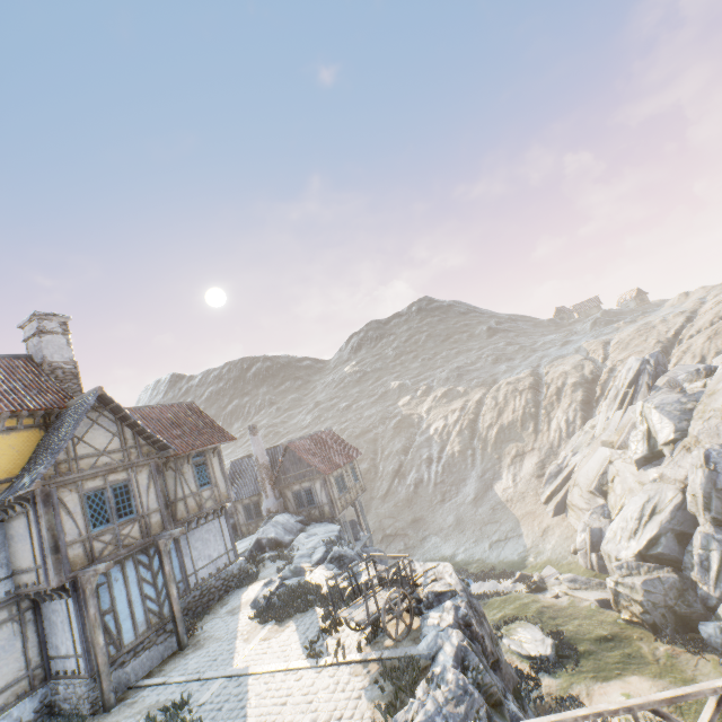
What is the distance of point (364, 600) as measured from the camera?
30.0ft

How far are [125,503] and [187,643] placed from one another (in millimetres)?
5624

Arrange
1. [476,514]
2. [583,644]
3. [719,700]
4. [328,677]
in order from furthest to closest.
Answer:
[476,514] → [583,644] → [328,677] → [719,700]

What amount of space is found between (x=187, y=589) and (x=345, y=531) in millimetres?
12846

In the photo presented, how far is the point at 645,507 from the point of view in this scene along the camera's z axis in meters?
22.7

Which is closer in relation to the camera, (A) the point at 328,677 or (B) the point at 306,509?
(A) the point at 328,677

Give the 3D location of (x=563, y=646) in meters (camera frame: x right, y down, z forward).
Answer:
(10.08, 14.23, 17.97)

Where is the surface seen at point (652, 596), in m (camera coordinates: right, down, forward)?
(14.38, 11.60, 17.80)

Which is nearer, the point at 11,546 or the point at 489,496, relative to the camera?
the point at 11,546

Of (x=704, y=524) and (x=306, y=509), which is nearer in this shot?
(x=704, y=524)

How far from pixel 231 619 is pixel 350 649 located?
695 centimetres

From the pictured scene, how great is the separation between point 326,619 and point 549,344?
80564 millimetres

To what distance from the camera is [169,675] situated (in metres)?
11.7

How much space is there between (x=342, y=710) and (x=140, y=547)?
9.69m

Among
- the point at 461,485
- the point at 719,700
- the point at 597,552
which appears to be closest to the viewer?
the point at 719,700

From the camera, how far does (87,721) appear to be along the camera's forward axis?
35.0 ft

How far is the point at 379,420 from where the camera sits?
7256 centimetres

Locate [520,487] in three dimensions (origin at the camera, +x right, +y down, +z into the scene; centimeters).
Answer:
(1755, 1395, 3969)

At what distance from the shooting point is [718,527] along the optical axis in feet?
60.8

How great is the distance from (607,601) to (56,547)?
88.1 feet

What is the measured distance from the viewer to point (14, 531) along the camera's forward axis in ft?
39.1

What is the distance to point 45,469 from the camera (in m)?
11.3

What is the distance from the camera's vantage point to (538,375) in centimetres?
6066
